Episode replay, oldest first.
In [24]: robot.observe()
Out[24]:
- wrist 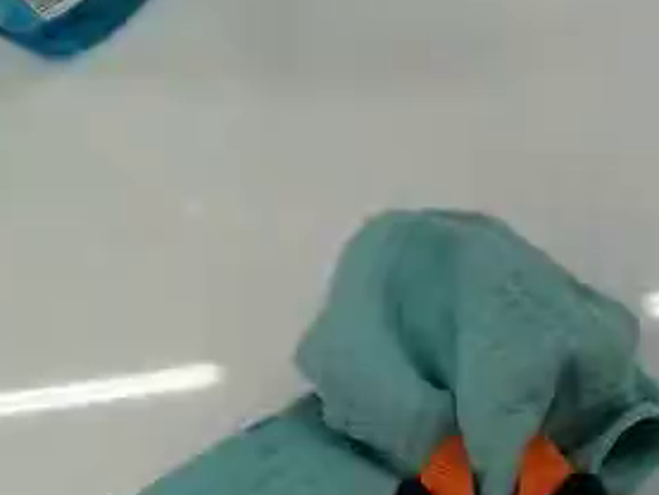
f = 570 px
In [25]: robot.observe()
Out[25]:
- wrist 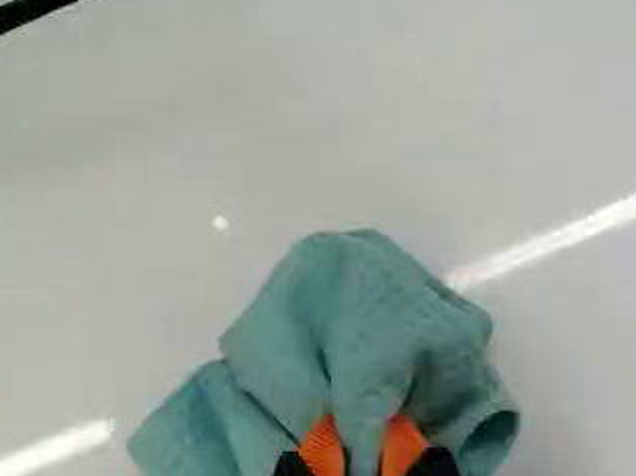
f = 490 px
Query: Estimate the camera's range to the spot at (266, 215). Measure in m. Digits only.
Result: 0.313
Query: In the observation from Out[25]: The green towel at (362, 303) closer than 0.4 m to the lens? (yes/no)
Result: Yes.
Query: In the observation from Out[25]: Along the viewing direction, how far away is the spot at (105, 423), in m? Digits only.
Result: 0.259
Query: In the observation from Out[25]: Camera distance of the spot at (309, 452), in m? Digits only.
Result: 0.132
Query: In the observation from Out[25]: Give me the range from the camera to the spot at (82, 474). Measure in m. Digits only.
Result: 0.245
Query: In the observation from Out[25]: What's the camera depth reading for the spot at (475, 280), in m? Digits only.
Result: 0.262
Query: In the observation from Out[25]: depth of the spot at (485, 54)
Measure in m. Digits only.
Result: 0.348
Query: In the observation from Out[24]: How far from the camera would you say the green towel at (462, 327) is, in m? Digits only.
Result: 0.147
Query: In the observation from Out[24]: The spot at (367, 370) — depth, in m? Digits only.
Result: 0.167
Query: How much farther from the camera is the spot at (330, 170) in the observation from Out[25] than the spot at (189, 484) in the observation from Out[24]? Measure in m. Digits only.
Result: 0.122
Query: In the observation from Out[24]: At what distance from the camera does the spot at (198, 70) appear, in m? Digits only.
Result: 0.346
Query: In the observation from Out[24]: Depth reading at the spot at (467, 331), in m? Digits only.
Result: 0.145
